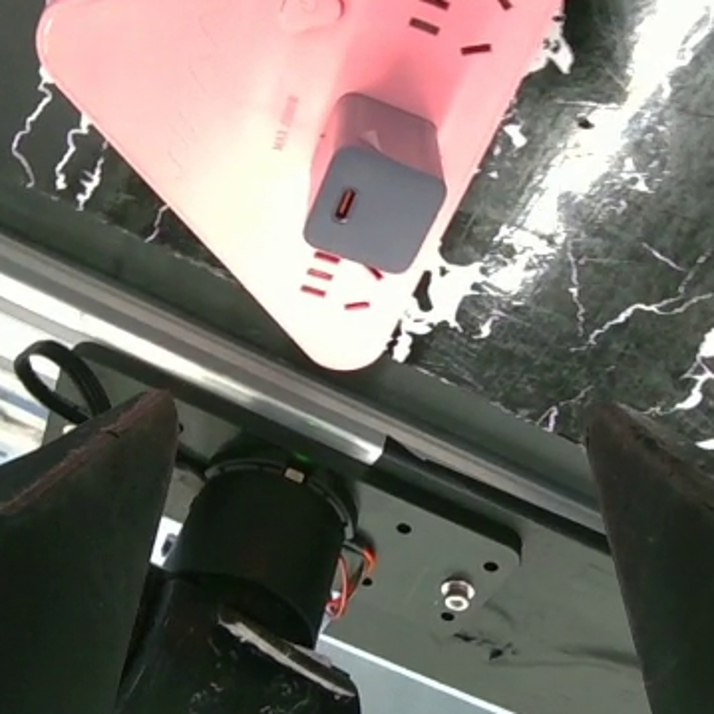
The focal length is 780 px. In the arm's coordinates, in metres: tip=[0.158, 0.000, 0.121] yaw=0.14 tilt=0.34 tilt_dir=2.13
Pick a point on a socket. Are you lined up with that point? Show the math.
Socket: pixel (201, 76)
Spot straight below the gripper: (431, 218)
Offset right in the image ~ -0.056 m
Offset up in the image ~ 0.044 m
Image right, in the arm's axes = (cos(yaw), sin(yaw)) = (cos(0.14), sin(0.14)) = (0.990, 0.140)
Image up, in the arm's axes = (-sin(yaw), cos(yaw)) = (-0.140, 0.990)
Move = offset right * image right + offset up * image up = -0.056 * (0.990, 0.140) + 0.044 * (-0.140, 0.990) = (-0.062, 0.036) m
New position = tip + move = (0.158, 0.000) + (-0.062, 0.036) = (0.096, 0.036) m
Distance to move = sqrt((-0.062)**2 + 0.036**2) = 0.072 m
Lined up (within 0.02 m)? 0.072 >= 0.02, so no
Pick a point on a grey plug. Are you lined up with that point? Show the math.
Grey plug: pixel (374, 185)
Spot straight below the gripper: (431, 218)
Offset right in the image ~ -0.009 m
Offset up in the image ~ 0.028 m
Image right, in the arm's axes = (cos(yaw), sin(yaw)) = (cos(0.14), sin(0.14)) = (0.990, 0.140)
Image up, in the arm's axes = (-sin(yaw), cos(yaw)) = (-0.140, 0.990)
Move = offset right * image right + offset up * image up = -0.009 * (0.990, 0.140) + 0.028 * (-0.140, 0.990) = (-0.013, 0.026) m
New position = tip + move = (0.158, 0.000) + (-0.013, 0.026) = (0.145, 0.026) m
Distance to move = sqrt((-0.013)**2 + 0.026**2) = 0.029 m
Lined up (within 0.02 m)? 0.029 >= 0.02, so no
